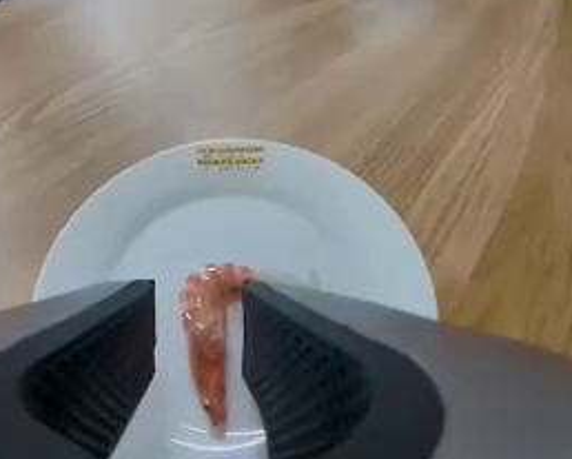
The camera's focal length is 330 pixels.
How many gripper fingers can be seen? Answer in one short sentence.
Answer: There are two gripper fingers in view.
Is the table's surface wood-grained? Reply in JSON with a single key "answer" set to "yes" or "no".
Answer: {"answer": "yes"}
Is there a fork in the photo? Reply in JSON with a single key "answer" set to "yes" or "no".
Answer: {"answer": "no"}
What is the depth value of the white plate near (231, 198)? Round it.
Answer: About 16cm.
